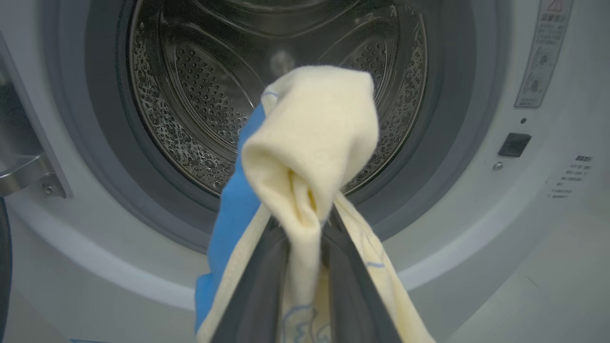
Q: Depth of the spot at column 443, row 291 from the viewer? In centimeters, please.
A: 29.2 cm
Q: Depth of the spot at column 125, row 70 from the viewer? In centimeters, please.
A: 19.3 cm
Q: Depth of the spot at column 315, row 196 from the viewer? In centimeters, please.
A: 8.0 cm
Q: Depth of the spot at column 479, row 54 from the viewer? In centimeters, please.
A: 15.6 cm
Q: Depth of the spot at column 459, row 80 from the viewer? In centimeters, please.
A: 17.7 cm
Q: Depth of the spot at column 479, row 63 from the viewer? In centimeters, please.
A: 15.9 cm
